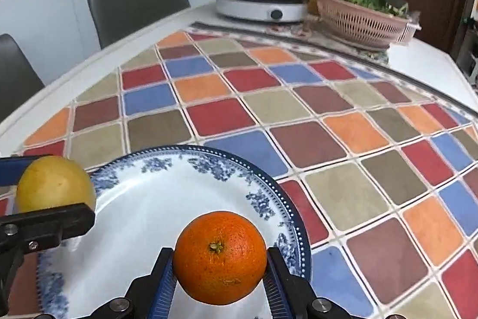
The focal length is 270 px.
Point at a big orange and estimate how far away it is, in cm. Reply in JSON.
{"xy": [219, 260], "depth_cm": 9.9}
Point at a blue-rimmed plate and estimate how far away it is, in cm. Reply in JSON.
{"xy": [151, 192], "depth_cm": 23.3}
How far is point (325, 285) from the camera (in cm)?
17.9
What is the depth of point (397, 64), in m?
0.458
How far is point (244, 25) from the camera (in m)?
0.548
